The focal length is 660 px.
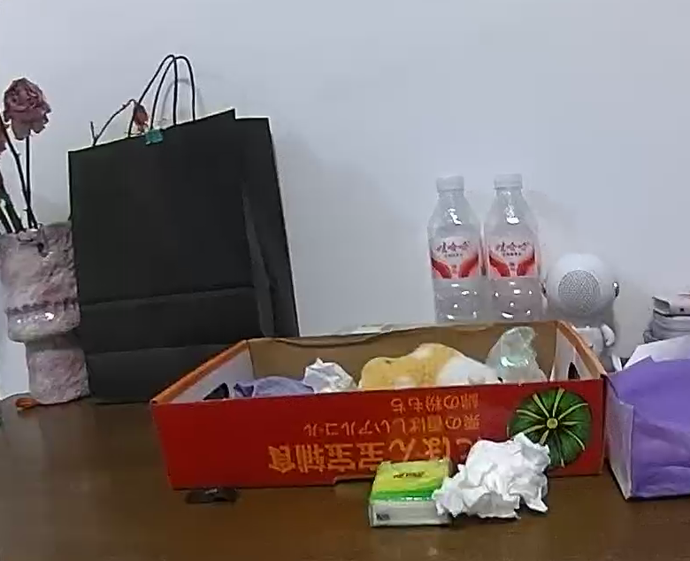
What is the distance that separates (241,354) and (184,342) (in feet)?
0.392

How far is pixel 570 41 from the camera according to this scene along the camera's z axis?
726 millimetres

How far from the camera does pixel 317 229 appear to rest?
82.6cm

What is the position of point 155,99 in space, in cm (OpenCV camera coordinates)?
(-25.5, -25.5, 85.2)

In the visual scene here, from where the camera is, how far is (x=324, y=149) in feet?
2.664

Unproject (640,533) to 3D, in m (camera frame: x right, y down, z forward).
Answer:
(0.172, 0.139, 0.331)

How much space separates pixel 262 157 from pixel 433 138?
0.204 metres

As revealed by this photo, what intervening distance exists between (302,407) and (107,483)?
19.6 centimetres

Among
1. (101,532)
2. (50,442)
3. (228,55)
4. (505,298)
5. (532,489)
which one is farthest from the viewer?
(228,55)

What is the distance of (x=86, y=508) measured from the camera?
0.461 meters

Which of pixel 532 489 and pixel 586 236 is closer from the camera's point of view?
pixel 532 489

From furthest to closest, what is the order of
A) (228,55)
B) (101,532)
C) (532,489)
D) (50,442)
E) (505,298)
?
1. (228,55)
2. (505,298)
3. (50,442)
4. (101,532)
5. (532,489)

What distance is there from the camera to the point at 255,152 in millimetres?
763

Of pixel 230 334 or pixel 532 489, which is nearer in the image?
pixel 532 489

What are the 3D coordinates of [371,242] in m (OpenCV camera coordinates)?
(0.032, -0.048, 0.811)

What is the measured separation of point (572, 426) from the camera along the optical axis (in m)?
0.415

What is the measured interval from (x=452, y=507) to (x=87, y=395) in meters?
0.636

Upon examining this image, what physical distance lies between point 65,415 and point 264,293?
29.5cm

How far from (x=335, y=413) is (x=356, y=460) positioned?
0.122ft

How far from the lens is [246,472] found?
0.465 m

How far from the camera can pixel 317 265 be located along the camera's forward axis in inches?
32.73

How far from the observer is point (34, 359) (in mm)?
825
